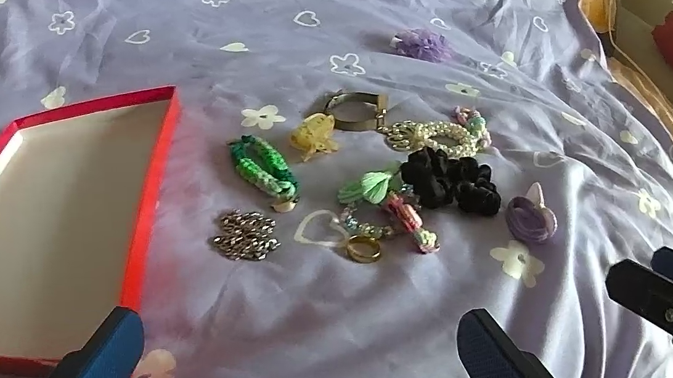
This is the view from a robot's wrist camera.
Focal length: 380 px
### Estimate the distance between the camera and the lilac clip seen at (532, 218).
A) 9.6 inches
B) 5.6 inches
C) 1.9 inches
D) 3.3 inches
A

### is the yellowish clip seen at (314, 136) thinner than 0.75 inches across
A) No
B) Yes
A

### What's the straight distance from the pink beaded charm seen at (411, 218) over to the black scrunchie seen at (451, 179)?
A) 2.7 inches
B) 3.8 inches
A

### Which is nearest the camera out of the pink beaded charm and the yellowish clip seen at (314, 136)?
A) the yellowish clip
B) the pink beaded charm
B

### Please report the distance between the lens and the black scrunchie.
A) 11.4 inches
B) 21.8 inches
A

